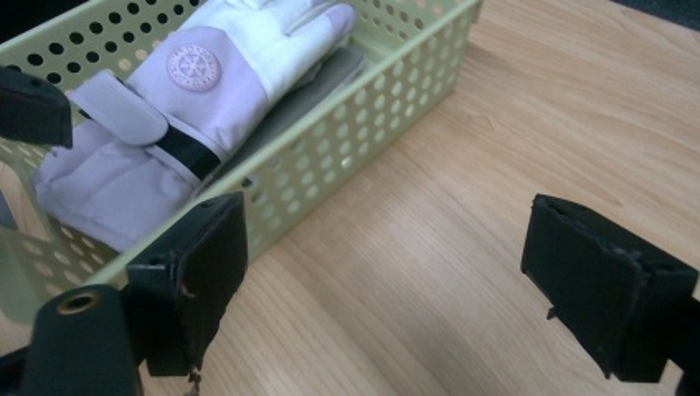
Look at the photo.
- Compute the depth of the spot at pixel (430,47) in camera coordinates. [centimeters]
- 20.6 centimeters
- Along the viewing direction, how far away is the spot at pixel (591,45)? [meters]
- 0.291 meters
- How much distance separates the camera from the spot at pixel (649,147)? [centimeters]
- 23.8 centimeters
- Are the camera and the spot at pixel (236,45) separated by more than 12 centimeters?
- yes
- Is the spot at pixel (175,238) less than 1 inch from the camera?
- no
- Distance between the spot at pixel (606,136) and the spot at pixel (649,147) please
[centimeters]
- 2.6 centimeters
